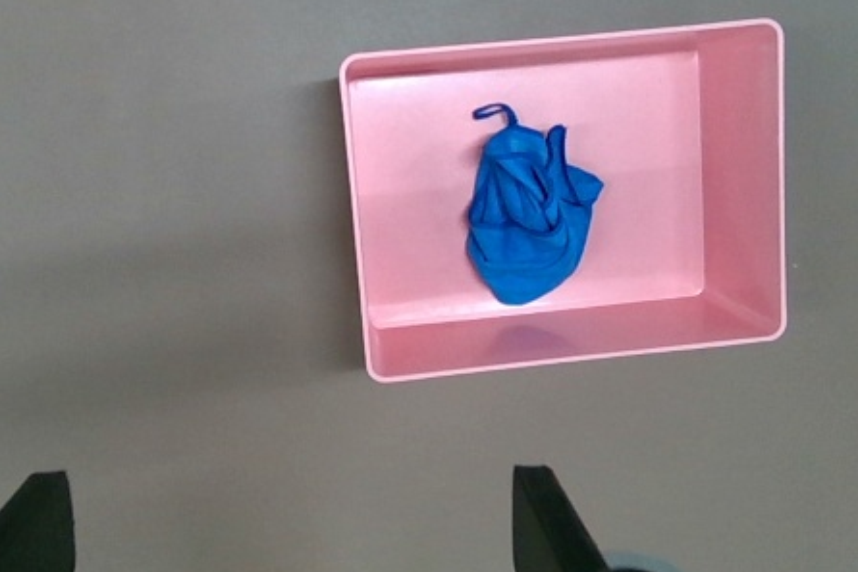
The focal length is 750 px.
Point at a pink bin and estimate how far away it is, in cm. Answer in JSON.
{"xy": [670, 110], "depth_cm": 63.0}
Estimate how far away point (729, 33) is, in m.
0.570
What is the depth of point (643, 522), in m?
0.687
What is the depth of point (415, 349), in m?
0.609
